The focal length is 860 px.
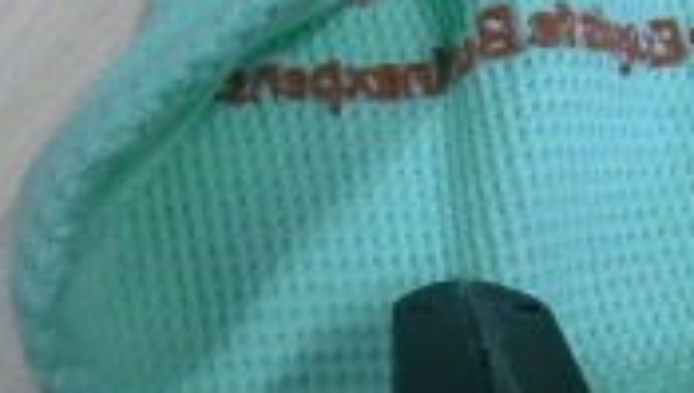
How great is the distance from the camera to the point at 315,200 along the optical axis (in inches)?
3.97

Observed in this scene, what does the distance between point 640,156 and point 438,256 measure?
0.112ft

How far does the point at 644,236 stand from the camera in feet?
0.34

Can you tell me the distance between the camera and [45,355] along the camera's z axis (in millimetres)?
107

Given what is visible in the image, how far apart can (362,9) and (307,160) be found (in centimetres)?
2.1

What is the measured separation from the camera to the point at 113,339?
0.361 feet

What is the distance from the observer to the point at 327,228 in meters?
0.10

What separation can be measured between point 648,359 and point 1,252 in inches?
3.26

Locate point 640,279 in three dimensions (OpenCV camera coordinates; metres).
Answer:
(0.035, 0.010, 0.102)

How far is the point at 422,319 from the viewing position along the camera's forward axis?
0.09 meters

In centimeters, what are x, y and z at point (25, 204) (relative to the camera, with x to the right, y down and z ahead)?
(-4.2, 0.1, 11.5)

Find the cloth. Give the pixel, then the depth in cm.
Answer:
[541, 125], 11.3 cm

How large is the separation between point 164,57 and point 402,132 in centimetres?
2.9

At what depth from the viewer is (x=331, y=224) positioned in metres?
0.10

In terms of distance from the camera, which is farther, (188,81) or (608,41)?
(608,41)

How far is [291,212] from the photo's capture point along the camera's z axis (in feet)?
0.33
